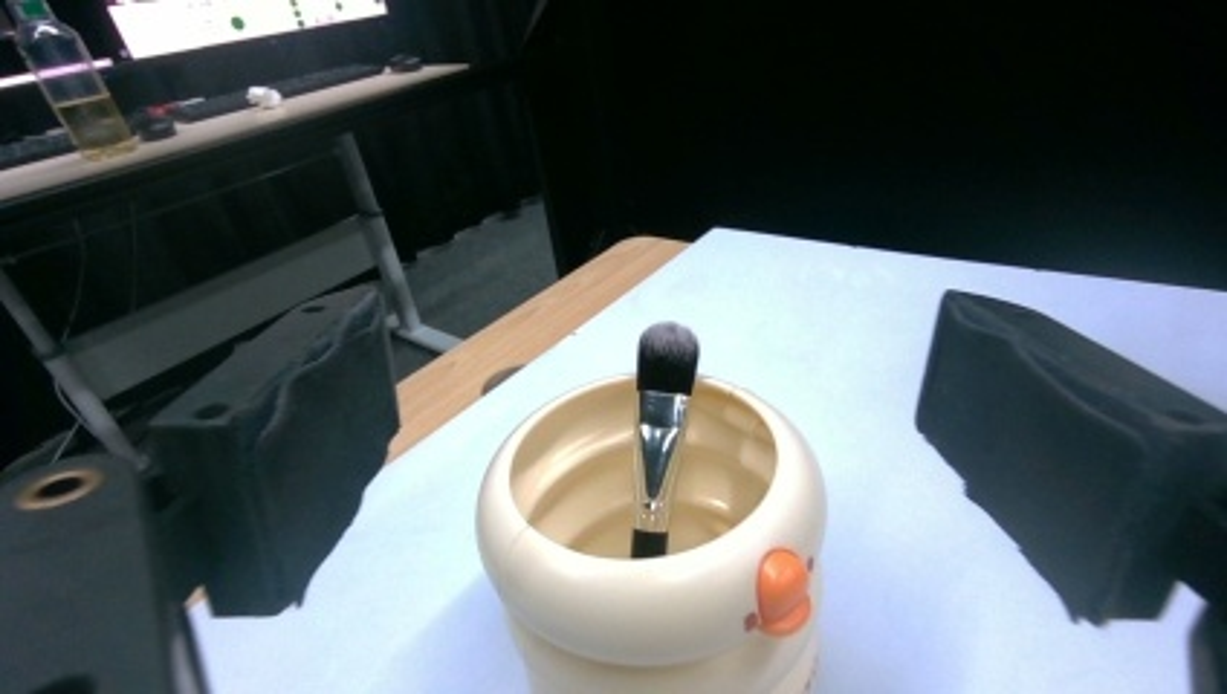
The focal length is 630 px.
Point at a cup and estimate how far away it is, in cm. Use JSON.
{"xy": [652, 594], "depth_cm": 14.9}
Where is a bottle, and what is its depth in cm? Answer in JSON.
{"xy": [65, 88], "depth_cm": 92.3}
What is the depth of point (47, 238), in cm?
123.4
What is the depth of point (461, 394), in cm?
43.6
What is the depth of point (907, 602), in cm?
23.8
